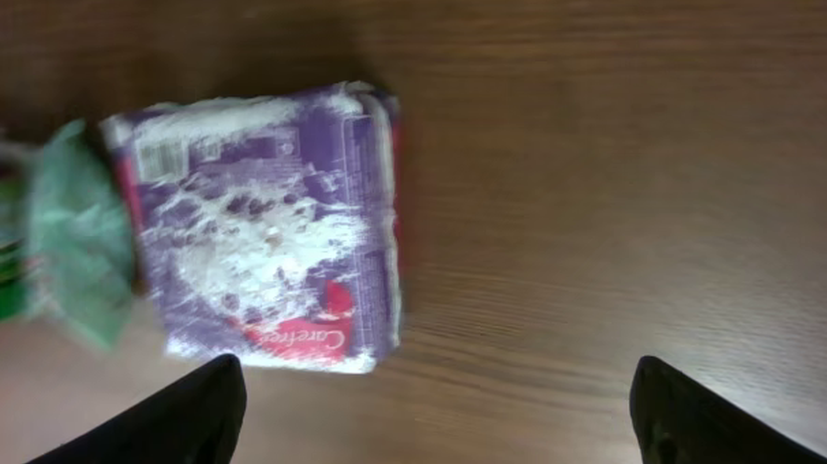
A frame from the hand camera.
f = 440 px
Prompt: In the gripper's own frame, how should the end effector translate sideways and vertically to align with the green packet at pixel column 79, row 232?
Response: Left 7.7in and down 1.4in.

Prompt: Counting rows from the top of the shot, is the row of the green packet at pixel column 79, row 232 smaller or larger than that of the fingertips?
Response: Smaller.

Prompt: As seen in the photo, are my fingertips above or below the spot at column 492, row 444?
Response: Above.

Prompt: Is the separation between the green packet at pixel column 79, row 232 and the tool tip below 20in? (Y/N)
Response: Y.

